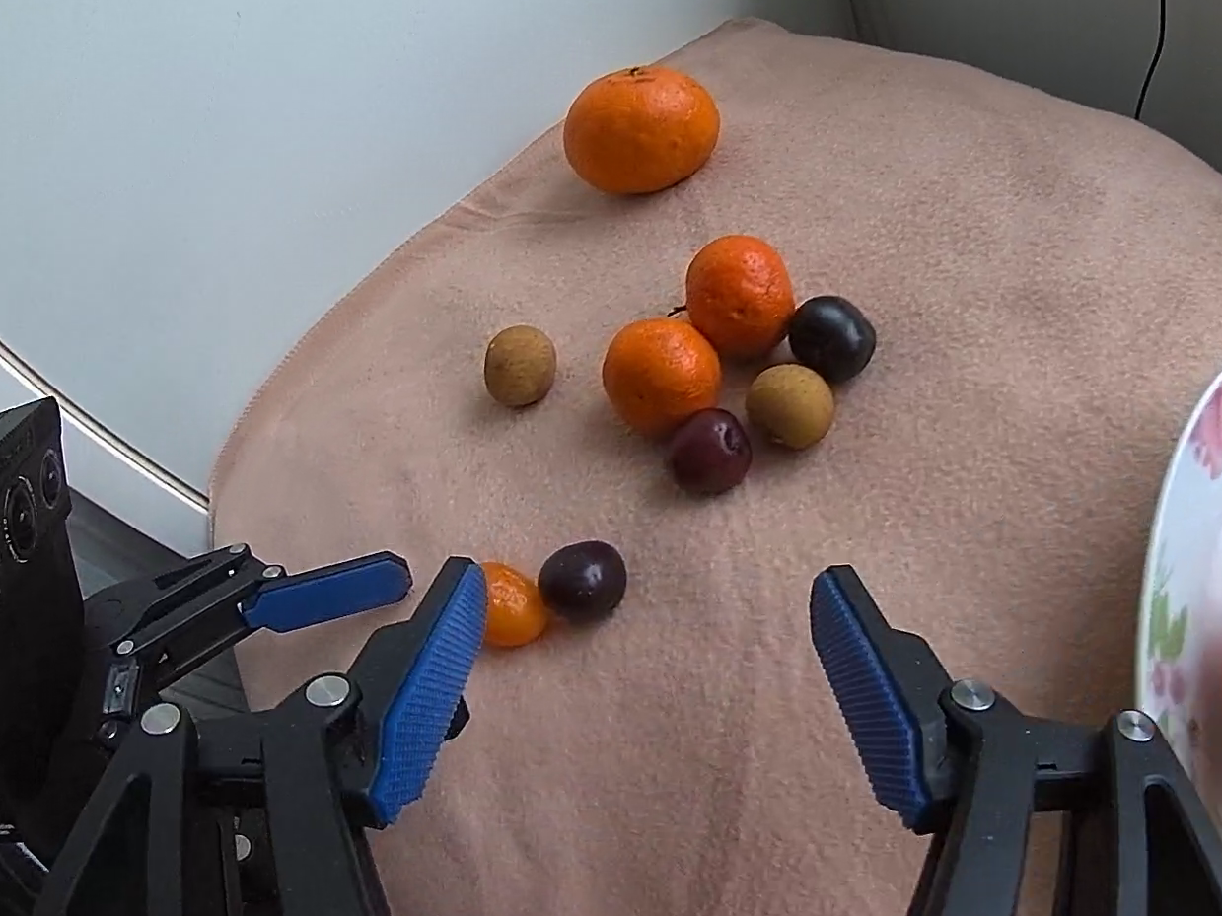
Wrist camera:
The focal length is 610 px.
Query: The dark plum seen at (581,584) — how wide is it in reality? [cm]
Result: 2.4 cm.
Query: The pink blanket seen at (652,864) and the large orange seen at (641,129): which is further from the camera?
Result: The large orange.
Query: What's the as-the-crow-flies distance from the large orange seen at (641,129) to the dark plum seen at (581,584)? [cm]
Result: 18.9 cm.
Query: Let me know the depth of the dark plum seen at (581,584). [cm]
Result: 15.9 cm.
